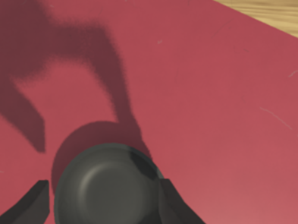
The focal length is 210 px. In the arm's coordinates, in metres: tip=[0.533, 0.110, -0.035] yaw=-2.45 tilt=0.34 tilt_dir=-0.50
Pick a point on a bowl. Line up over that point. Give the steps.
Bowl: at (110, 209)
Spot straight below the gripper: (113, 186)
Gap right in the picture ≈ -0.002 m
Gap up in the picture ≈ -0.015 m
Picture right, in the arm's axes = (cos(yaw), sin(yaw)) = (cos(-2.45), sin(-2.45)) = (-0.770, -0.638)
Picture up, in the arm's axes = (-sin(yaw), cos(yaw)) = (0.638, -0.770)
Move = gap right × picture right + gap up × picture up = -0.002 × (-0.770, -0.638) + (-0.015) × (0.638, -0.770) = (-0.008, 0.013) m
Target = tip + move = (0.533, 0.110) + (-0.008, 0.013) = (0.525, 0.123) m
Length of the move = √((-0.008)² + 0.013²) = 0.015 m
Already lined up (within 0.02 m)? 0.015 < 0.02, so yes
